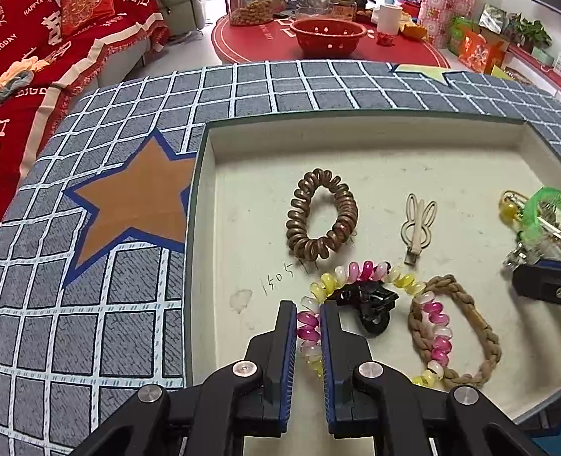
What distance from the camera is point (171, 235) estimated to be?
18.7 centimetres

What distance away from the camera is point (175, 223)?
7.59 inches

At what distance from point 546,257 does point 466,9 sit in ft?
8.670

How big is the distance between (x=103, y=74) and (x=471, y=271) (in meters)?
1.493

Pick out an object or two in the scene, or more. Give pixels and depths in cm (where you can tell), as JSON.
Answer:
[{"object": "cream tray", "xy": [255, 149], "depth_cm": 21.7}, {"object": "bowl", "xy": [331, 35]}, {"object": "brown coil hair tie", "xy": [320, 214]}, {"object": "bunny-shaped clip", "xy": [417, 229], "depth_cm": 17.2}, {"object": "braided tan band", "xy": [470, 303]}]

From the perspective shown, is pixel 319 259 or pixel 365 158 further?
pixel 365 158

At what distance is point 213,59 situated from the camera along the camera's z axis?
5.618ft

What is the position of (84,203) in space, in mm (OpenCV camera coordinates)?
(-158, -20, 211)

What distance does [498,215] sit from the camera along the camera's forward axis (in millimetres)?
181

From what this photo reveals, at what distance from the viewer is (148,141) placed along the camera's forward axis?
0.254m

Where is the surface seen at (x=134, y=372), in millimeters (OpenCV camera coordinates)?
(-77, 73, 134)

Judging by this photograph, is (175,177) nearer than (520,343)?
No

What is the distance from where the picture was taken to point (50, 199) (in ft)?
0.717

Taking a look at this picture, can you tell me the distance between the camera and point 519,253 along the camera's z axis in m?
0.148

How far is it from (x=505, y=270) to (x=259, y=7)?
3.408 ft

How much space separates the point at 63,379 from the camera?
0.128 metres

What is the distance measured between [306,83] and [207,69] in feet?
0.441
